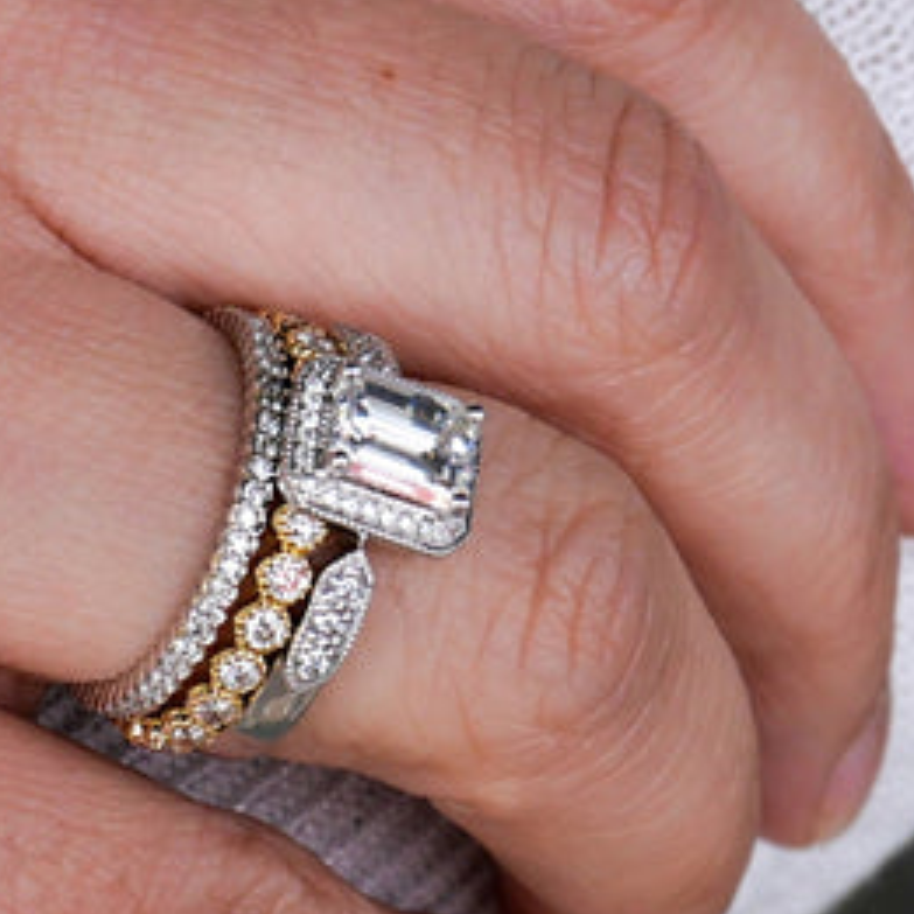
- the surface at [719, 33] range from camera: 0.194 m.
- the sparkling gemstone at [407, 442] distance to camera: 0.171 m.
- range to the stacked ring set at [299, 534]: 0.171 m.
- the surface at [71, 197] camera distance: 0.176 m.
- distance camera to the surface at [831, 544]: 0.192 m.
